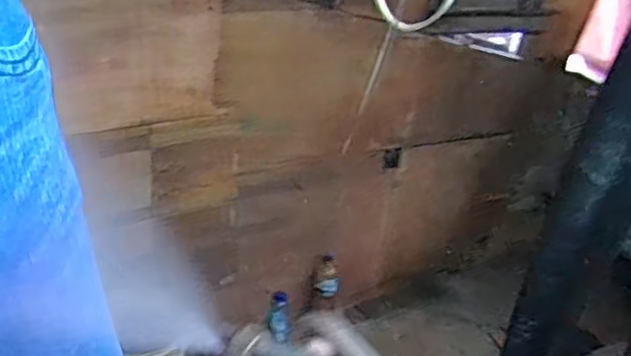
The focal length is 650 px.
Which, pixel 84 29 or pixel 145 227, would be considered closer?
pixel 84 29

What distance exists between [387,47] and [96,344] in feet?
6.303

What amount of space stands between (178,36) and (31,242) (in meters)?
1.459

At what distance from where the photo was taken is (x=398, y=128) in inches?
94.81

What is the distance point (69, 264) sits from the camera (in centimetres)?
39.9

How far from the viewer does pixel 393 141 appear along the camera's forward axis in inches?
96.65

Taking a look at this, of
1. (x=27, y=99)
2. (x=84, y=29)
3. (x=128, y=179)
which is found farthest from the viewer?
(x=128, y=179)

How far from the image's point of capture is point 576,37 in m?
2.768

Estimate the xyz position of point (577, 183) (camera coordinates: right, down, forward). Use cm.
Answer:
(43.3, 1.4, 118.8)

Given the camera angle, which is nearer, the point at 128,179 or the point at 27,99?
the point at 27,99

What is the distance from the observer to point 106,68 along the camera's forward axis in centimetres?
170.7

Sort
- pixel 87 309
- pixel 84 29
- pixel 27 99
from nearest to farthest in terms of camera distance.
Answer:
pixel 27 99, pixel 87 309, pixel 84 29

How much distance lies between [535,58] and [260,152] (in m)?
1.220

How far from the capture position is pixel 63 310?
0.395 metres

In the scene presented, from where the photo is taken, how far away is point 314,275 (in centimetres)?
244.5

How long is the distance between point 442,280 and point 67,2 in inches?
66.78

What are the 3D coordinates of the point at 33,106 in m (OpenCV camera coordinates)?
(-0.160, -0.041, 0.351)

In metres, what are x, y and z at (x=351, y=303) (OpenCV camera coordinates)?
(0.138, 0.528, 2.730)

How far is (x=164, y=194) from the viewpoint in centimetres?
190.5

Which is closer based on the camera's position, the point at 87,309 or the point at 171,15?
the point at 87,309

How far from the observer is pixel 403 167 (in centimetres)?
248.3

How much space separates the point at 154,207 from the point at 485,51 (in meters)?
1.364

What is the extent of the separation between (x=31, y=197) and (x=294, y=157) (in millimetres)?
2007
